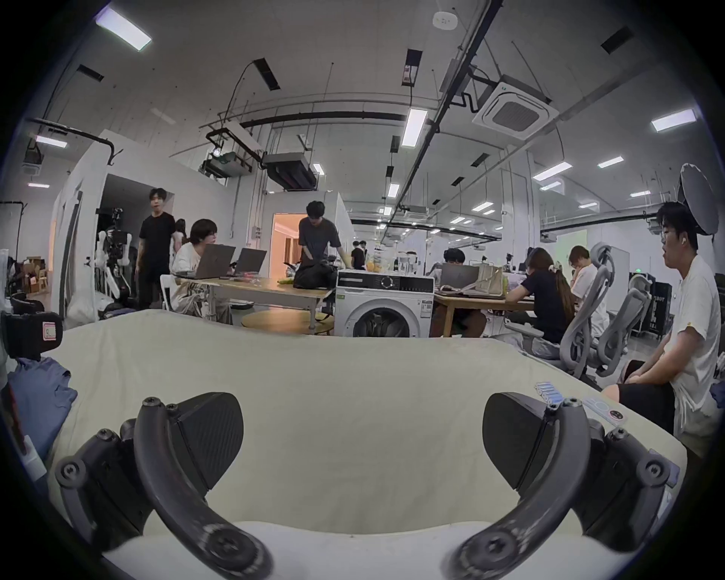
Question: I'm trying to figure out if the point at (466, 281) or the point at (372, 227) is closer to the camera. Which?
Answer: the point at (466, 281)

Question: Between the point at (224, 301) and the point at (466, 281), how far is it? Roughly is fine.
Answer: roughly 1.9 meters

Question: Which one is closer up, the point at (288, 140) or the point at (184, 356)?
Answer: the point at (184, 356)

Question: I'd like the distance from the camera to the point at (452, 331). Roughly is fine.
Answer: roughly 1.4 meters

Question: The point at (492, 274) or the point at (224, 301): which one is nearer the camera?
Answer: the point at (492, 274)

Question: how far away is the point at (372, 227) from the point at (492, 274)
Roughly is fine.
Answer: roughly 6.1 meters

